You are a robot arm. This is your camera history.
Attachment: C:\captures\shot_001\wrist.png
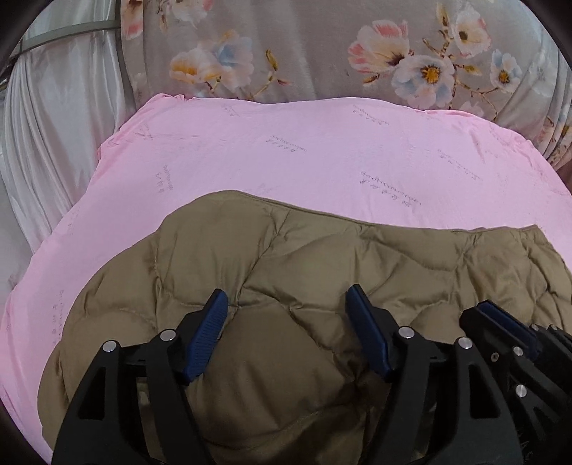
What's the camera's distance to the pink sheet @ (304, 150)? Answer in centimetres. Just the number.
35.7
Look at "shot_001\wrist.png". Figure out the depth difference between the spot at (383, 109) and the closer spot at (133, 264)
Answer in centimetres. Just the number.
35.1
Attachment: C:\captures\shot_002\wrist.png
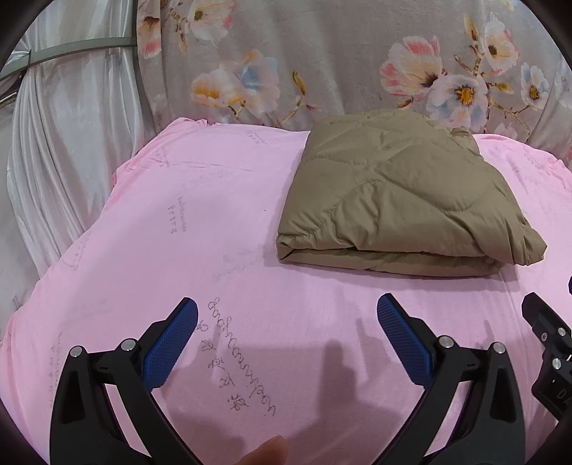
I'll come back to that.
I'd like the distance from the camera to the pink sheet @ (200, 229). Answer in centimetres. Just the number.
26.6
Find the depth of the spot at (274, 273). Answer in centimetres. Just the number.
19.8
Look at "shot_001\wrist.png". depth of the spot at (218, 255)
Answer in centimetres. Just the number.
12.4
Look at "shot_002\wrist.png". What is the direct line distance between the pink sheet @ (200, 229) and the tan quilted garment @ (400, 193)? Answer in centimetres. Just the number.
22.9
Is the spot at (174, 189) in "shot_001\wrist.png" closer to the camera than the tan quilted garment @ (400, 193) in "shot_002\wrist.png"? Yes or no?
No.
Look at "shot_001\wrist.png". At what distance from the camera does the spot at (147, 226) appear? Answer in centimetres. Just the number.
24.4
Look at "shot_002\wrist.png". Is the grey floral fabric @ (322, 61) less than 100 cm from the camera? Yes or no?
Yes.
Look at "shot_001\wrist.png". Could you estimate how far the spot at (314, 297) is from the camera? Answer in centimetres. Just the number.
10.9
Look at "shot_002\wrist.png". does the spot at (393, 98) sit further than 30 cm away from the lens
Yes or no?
Yes.
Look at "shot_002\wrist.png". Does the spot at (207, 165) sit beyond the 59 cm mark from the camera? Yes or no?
No.
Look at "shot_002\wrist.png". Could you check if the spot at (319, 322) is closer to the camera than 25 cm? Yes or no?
Yes.
